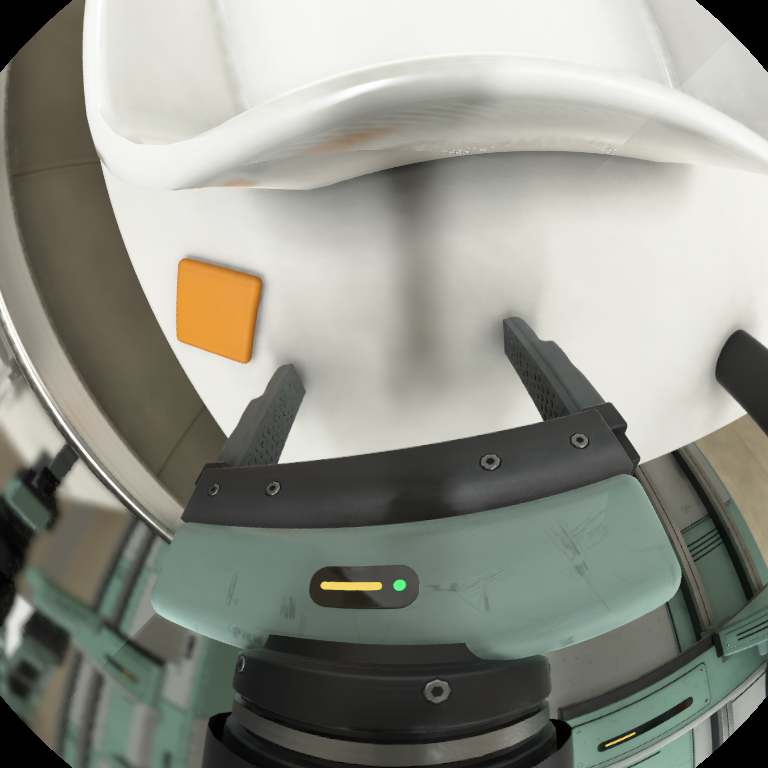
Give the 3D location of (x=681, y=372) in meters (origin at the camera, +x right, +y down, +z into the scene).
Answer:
(0.231, -0.009, 0.149)

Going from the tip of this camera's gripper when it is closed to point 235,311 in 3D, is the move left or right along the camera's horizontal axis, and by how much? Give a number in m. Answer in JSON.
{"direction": "left", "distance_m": 0.082}

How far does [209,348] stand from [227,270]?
4.7 centimetres

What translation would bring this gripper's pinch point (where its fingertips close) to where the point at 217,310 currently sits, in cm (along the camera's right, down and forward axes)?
(-9.3, -2.4, -1.7)

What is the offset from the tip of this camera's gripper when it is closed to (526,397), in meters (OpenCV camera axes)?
(0.080, 0.022, 0.016)

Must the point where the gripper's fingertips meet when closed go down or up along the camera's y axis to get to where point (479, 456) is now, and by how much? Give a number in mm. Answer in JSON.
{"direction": "down", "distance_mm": 29}

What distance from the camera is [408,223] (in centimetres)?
11.7

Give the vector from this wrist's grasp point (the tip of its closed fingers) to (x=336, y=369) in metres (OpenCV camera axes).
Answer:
(-0.033, 0.006, 0.010)

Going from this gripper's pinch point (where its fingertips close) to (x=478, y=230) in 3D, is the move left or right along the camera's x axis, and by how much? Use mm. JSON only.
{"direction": "right", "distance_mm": 35}

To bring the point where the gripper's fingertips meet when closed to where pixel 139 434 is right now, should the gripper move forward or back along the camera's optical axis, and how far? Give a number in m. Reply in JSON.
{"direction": "forward", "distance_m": 0.046}

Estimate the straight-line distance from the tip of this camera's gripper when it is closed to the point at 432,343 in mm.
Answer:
19

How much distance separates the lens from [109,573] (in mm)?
108

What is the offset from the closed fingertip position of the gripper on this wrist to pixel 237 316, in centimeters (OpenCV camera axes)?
(-8.2, -2.0, -1.5)

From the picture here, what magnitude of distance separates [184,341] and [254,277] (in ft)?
0.205

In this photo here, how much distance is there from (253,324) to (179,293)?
0.157ft

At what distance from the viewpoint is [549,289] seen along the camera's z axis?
0.129 metres

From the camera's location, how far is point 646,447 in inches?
7.65

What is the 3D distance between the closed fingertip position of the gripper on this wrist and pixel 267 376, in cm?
7.8

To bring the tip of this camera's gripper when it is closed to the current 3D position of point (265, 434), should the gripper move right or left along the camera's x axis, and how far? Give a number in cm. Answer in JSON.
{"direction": "left", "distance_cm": 5.6}

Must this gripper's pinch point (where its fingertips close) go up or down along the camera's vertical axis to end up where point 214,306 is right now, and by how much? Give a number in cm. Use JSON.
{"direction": "up", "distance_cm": 2.6}
